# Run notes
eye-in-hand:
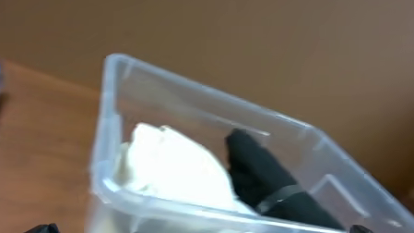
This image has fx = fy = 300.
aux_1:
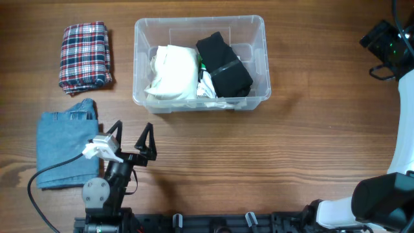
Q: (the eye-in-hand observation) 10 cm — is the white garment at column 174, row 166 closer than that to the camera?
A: no
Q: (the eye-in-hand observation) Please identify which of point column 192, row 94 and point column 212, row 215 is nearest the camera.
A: point column 212, row 215
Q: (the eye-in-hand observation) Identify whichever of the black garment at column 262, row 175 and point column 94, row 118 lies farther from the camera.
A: point column 94, row 118
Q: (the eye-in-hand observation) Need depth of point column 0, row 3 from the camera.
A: approximately 50 cm
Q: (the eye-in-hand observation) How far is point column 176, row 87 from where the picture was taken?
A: approximately 43 cm
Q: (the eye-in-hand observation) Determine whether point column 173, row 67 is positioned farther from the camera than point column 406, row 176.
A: no
